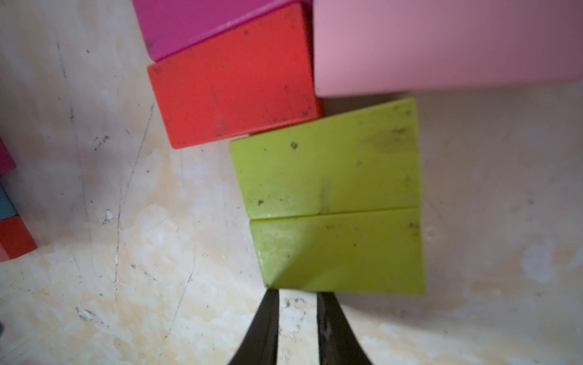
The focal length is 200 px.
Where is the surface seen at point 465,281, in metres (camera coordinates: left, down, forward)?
(-0.067, 0.036, 0.078)

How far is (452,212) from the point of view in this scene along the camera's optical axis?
7.3 centimetres

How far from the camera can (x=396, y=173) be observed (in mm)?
61

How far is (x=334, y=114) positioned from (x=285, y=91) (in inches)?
0.84

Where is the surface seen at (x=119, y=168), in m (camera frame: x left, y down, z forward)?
(0.098, -0.006, 0.117)

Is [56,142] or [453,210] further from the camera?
[56,142]

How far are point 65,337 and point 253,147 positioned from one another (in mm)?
290

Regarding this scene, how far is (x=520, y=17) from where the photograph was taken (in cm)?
4.6

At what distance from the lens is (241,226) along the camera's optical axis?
102 millimetres

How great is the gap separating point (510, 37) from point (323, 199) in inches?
2.30

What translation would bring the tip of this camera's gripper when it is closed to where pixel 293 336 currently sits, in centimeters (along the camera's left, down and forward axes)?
(0.0, 2.9, 1.6)

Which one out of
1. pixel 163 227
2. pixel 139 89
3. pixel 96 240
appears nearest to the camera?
pixel 139 89

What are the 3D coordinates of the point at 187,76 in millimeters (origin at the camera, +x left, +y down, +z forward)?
(37, -34, 72)

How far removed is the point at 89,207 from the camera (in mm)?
134

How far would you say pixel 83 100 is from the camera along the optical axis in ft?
0.36

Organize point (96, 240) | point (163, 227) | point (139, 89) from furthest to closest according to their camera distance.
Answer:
point (96, 240)
point (163, 227)
point (139, 89)

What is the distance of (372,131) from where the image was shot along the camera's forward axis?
0.195ft

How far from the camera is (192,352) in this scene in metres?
0.14

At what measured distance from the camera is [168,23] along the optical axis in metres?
0.07

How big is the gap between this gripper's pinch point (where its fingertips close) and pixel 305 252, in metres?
0.03

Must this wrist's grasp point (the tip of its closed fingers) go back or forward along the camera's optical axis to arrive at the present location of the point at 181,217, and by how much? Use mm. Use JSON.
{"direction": "forward", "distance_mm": 18}

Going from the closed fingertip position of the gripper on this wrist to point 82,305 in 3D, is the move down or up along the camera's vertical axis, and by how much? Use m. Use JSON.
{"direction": "down", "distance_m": 0.048}

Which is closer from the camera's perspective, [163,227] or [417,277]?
[417,277]

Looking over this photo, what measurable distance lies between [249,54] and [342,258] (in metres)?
0.07

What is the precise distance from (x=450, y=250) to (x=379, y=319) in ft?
0.14

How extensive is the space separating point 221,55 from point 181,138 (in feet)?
0.11
